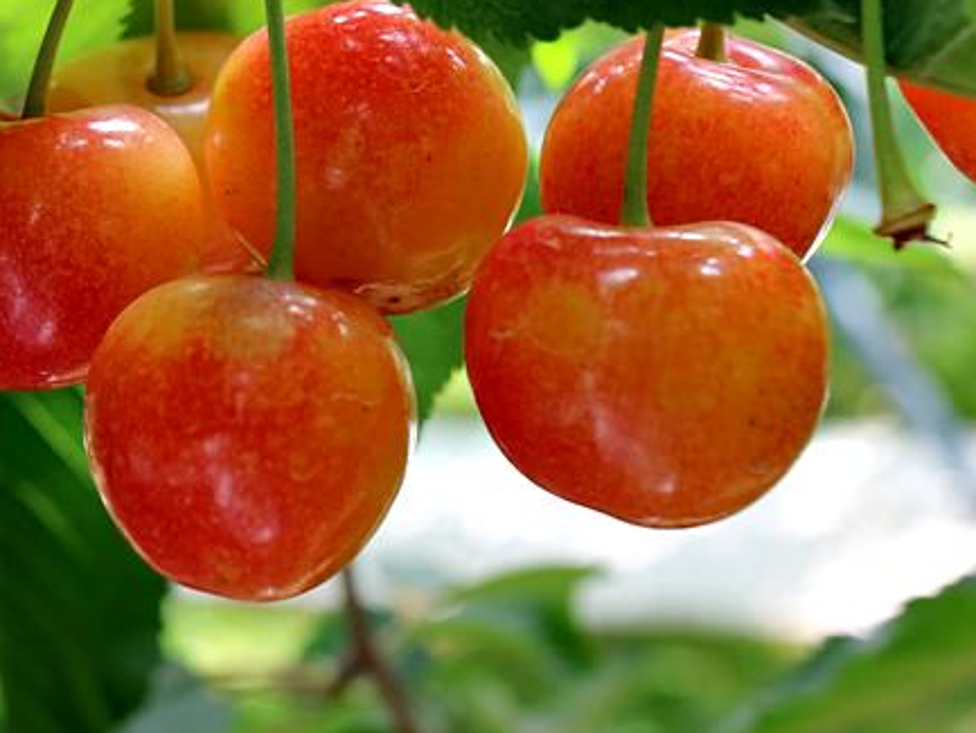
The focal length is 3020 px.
Please tell me the depth of the red and yellow cherry seen at x=645, y=364 as seen from the camera. Use cm. Round it.
21 cm.
1.3 cm wide hole, the red and yellow cherry seen at x=645, y=364 pass or not
Yes or no?
No.
